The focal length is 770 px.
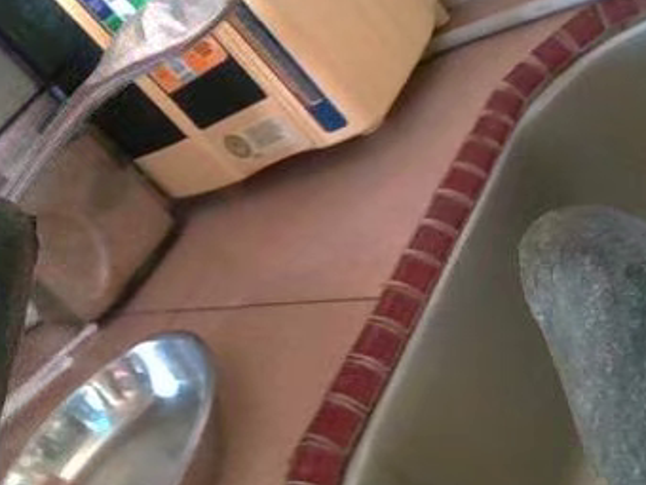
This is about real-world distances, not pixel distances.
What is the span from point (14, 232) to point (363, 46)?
34.9 cm

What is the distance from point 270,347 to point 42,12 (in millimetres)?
266

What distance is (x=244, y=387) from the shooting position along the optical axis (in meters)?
0.364

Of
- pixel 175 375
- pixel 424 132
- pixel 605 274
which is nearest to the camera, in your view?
pixel 605 274

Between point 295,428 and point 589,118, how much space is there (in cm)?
21.2

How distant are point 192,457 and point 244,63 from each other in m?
0.215

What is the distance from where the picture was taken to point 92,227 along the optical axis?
1.711 ft

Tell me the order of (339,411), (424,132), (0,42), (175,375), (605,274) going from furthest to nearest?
(0,42), (424,132), (175,375), (339,411), (605,274)

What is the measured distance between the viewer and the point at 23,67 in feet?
1.751

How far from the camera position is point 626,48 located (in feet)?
1.231

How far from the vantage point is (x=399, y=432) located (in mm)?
315

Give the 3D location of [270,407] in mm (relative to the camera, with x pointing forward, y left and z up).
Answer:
(340, 24, -72)

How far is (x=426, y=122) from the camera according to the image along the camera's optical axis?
1.410 feet

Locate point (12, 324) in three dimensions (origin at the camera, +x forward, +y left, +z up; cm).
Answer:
(8.8, 3.7, -1.0)

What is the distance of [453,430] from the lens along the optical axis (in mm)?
331

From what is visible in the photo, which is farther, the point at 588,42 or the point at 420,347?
the point at 588,42

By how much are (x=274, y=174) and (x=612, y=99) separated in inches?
8.91

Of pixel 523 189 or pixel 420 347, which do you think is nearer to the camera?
pixel 420 347

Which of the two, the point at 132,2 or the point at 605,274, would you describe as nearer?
the point at 605,274

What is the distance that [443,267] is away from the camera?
348mm

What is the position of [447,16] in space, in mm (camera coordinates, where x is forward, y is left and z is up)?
(498, -80, 148)

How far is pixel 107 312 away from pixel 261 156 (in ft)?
0.559

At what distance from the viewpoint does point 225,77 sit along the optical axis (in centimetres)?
42.9
